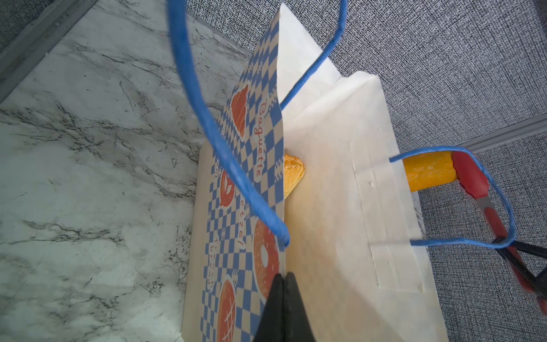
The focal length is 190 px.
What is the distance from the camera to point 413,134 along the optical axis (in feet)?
2.409

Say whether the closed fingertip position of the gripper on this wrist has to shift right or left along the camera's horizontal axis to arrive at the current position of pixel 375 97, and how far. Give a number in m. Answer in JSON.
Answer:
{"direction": "right", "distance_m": 0.099}

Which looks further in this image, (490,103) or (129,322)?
(490,103)

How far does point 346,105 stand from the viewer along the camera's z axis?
0.722ft

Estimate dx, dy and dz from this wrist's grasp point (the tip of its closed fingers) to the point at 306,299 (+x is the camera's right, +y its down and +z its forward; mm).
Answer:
(33, 89, 133)

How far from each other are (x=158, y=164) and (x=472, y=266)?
0.964 meters

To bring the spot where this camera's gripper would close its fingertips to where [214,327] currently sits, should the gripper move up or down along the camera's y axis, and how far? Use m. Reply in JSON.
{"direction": "down", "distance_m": 0.066}

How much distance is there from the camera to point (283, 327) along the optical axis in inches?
2.62

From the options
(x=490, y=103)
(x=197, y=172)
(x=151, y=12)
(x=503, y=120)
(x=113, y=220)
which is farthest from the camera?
(x=503, y=120)

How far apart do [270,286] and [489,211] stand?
1.405 feet

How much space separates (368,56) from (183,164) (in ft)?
1.786

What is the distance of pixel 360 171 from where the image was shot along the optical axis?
206 mm

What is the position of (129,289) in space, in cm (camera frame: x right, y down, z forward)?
(-20.0, 14.5, 25.4)

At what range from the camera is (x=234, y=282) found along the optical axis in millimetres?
128

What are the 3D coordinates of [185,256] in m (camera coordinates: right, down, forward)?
(-0.146, 0.121, 0.298)

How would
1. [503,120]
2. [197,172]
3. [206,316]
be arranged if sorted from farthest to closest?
[503,120]
[197,172]
[206,316]

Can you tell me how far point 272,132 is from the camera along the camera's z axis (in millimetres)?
99

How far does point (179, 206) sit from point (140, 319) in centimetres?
14.5

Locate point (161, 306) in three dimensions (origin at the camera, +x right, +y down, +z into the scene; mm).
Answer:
(-165, 174, 267)

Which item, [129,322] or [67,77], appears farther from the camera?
[67,77]

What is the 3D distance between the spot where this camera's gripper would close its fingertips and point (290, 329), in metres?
0.031

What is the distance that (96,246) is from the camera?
248 millimetres

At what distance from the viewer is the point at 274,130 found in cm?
9.7

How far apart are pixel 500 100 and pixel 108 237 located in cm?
100.1

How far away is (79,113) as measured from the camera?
27.6 cm

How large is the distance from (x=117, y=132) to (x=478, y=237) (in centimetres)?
103.3

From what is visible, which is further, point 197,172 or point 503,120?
point 503,120
